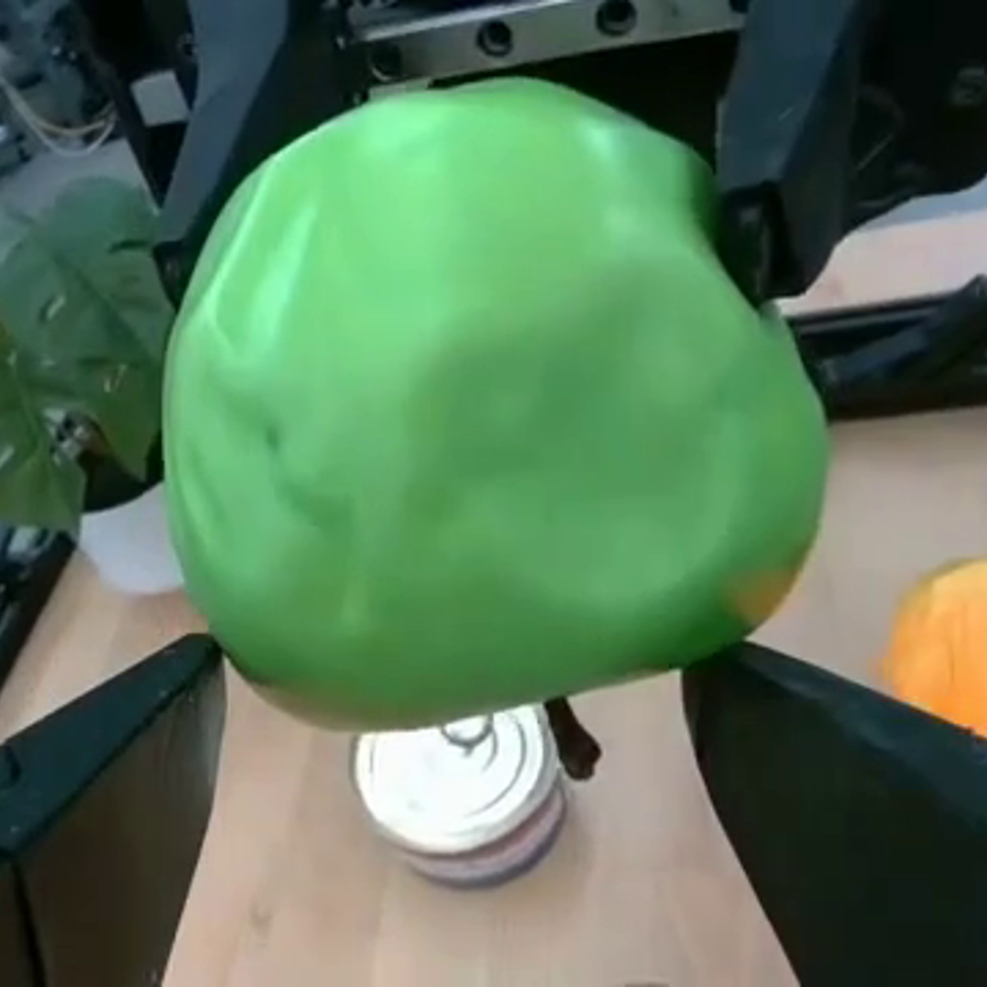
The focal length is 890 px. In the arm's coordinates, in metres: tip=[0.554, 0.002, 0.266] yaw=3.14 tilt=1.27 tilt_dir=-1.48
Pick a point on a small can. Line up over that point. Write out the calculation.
Small can: at (459, 799)
Spot straight below the gripper: (451, 657)
Gap right in the picture ≈ -0.037 m
Gap up in the picture ≈ 0.117 m (measured in the arm's xy plane; from this camera angle, the point appears below the landing spot)
Picture right, in the arm's axes = (cos(yaw), sin(yaw)) = (cos(3.14), sin(3.14)) = (-1.000, 0.002)
Picture up, in the arm's axes = (-sin(yaw), cos(yaw)) = (-0.002, -1.000)
Move = gap right × picture right + gap up × picture up = -0.037 × (-1.000, 0.002) + 0.117 × (-0.002, -1.000) = (0.037, -0.117) m
New position = tip + move = (0.554, 0.002) + (0.037, -0.117) = (0.591, -0.115) m
Distance to move = √(0.037² + (-0.117)²) = 0.123 m
Already lined up (within 0.02 m)? 0.123 ≥ 0.02, so no
